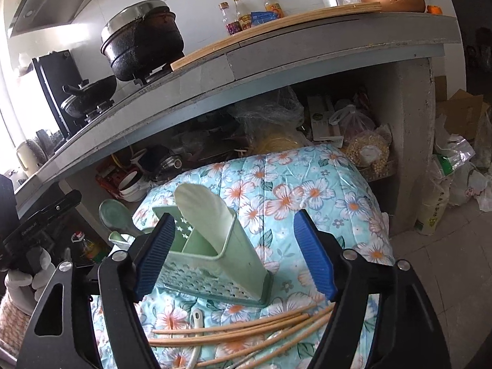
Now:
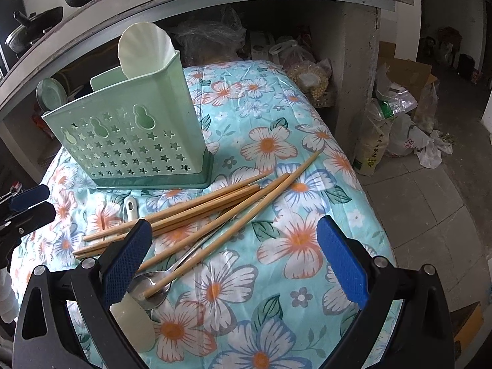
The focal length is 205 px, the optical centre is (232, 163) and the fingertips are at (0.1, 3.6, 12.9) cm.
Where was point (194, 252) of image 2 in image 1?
[247, 360]
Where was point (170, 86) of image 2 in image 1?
[231, 260]
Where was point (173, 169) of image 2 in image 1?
[235, 295]
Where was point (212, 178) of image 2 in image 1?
[270, 299]
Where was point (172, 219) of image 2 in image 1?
[232, 336]
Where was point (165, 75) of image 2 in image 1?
[224, 258]
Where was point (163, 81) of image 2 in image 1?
[223, 261]
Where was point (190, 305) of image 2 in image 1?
out of view
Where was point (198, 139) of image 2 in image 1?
[258, 273]
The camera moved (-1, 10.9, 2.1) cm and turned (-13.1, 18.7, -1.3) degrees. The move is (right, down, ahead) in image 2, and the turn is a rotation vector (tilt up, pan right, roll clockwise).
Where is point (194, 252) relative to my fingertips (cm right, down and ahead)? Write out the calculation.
In image 1: (247, 360)
Lens distortion: too large to triangulate
Estimated depth ≈ 18.4 cm
Right of the camera ≈ -3.7 cm
Down from the camera ≈ 8.7 cm
Offset = (right, down, depth) − fingertips = (-3.7, 8.7, 18.4) − (0.1, 3.6, 12.9) = (-3.8, 5.1, 5.5) cm
Would the fingertips close on that exact spot? no
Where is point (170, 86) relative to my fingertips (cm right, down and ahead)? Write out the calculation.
In image 1: (231, 260)
Lens distortion: too large to triangulate
Estimated depth ≈ 15.3 cm
Right of the camera ≈ -5.0 cm
Down from the camera ≈ -6.2 cm
Offset = (right, down, depth) − fingertips = (-5.0, -6.2, 15.3) − (0.1, 3.6, 12.9) = (-5.1, -9.8, 2.4) cm
Would the fingertips close on that exact spot? no
